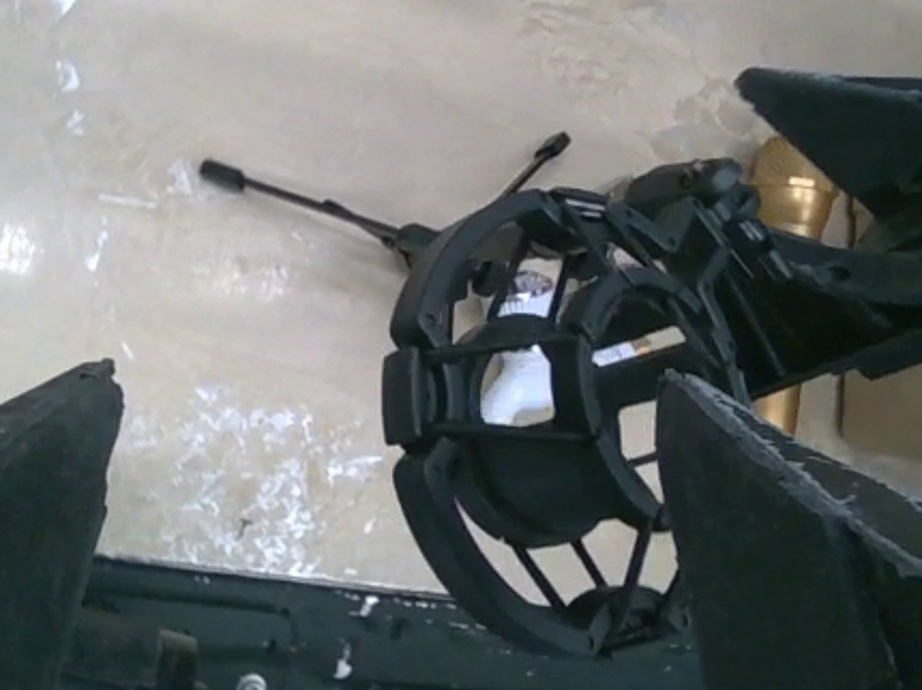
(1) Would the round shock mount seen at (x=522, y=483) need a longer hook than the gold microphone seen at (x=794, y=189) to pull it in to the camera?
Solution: No.
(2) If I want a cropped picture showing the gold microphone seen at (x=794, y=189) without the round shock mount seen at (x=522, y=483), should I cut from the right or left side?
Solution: Left.
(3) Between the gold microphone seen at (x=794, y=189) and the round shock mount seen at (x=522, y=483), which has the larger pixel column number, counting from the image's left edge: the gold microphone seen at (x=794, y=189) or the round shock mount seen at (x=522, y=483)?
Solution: The gold microphone.
